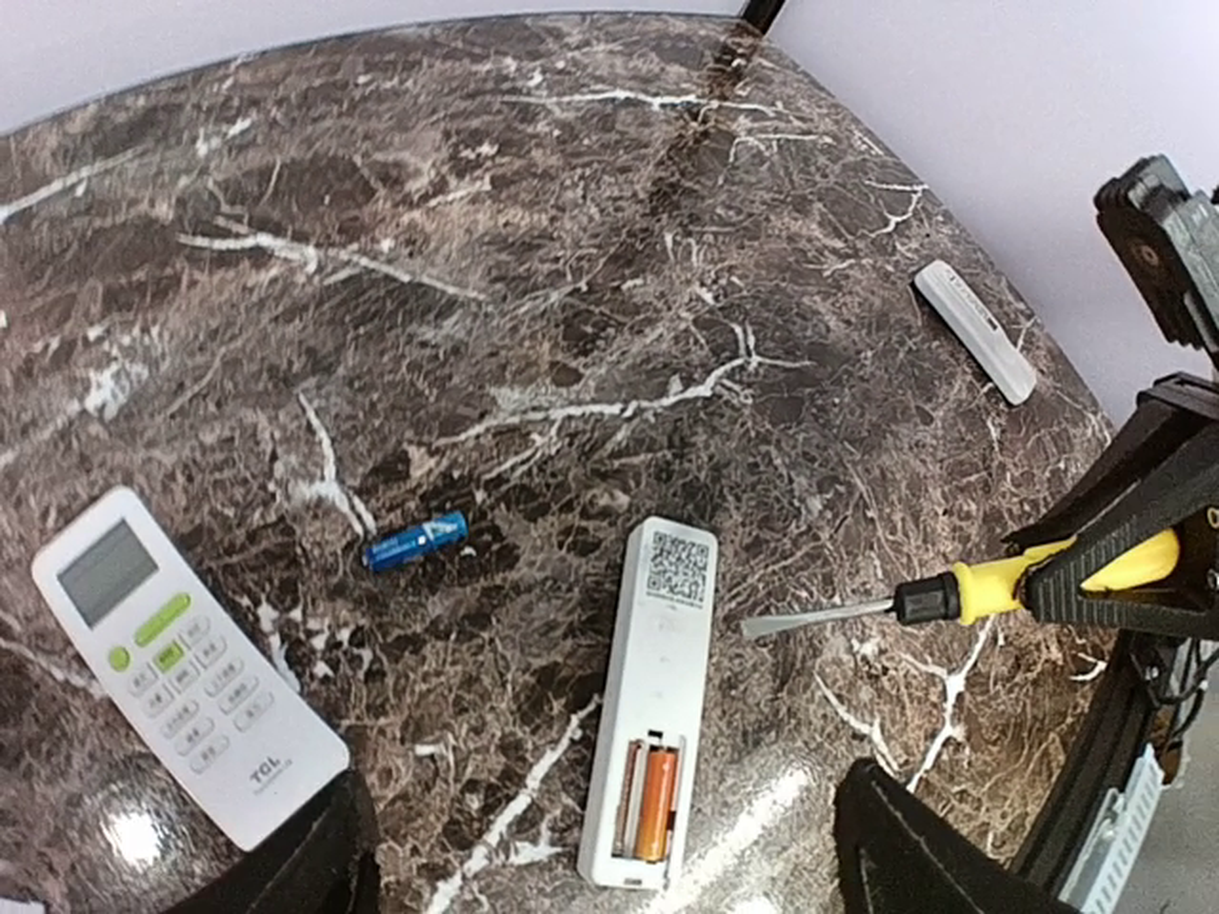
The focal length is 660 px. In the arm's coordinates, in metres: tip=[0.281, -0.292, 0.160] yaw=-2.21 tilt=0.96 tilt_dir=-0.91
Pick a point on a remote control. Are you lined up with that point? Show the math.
Remote control: at (242, 743)
Where the gripper would land if lowered straight down: (462, 789)
Offset right in the image ≈ -0.080 m
Offset up in the image ≈ 0.008 m
Image right, in the arm's axes = (cos(yaw), sin(yaw)) = (cos(-2.21), sin(-2.21)) = (-0.597, -0.803)
Image up, in the arm's axes = (-sin(yaw), cos(yaw)) = (0.803, -0.597)
Move = offset right * image right + offset up * image up = -0.080 * (-0.597, -0.803) + 0.008 * (0.803, -0.597) = (0.054, 0.059) m
New position = tip + move = (0.281, -0.292) + (0.054, 0.059) = (0.335, -0.233) m
Length of the move = sqrt(0.054^2 + 0.059^2) = 0.080 m
Lined up (within 0.02 m)? 0.080 >= 0.02, so no
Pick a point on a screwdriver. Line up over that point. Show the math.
Screwdriver: at (966, 595)
Where the gripper would land if lowered straight down: (462, 789)
Offset right in the image ≈ 0.120 m
Offset up in the image ≈ 0.047 m
Image right, in the arm's axes = (cos(yaw), sin(yaw)) = (cos(-2.21), sin(-2.21)) = (-0.597, -0.803)
Image up, in the arm's axes = (-sin(yaw), cos(yaw)) = (0.803, -0.597)
Move = offset right * image right + offset up * image up = 0.120 * (-0.597, -0.803) + 0.047 * (0.803, -0.597) = (-0.034, -0.124) m
New position = tip + move = (0.281, -0.292) + (-0.034, -0.124) = (0.247, -0.416) m
Length of the move = sqrt((-0.034)^2 + (-0.124)^2) = 0.129 m
Lined up already (within 0.02 m)? 0.129 >= 0.02, so no
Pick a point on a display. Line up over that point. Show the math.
Display: at (117, 562)
Where the gripper would land if lowered straight down: (462, 789)
Offset right in the image ≈ -0.139 m
Offset up in the image ≈ 0.065 m
Image right, in the arm's axes = (cos(yaw), sin(yaw)) = (cos(-2.21), sin(-2.21)) = (-0.597, -0.803)
Image up, in the arm's axes = (-sin(yaw), cos(yaw)) = (0.803, -0.597)
Move = offset right * image right + offset up * image up = -0.139 * (-0.597, -0.803) + 0.065 * (0.803, -0.597) = (0.135, 0.073) m
New position = tip + move = (0.281, -0.292) + (0.135, 0.073) = (0.416, -0.219) m
Length of the move = sqrt(0.135^2 + 0.073^2) = 0.153 m
Lined up already (within 0.02 m)? 0.153 >= 0.02, so no
